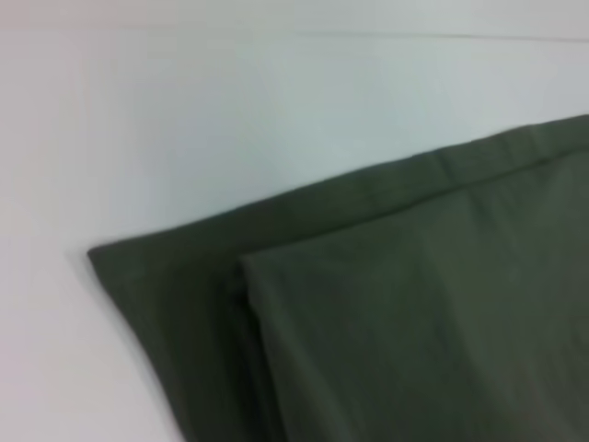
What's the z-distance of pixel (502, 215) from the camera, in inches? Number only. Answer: 15.6
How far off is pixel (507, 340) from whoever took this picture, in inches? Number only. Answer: 13.2
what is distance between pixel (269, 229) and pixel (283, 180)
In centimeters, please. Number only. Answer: 3.9
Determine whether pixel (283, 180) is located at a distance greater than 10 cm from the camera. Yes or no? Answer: Yes.
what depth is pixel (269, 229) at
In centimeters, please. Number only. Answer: 30.1
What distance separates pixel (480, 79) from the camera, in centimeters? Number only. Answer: 47.6
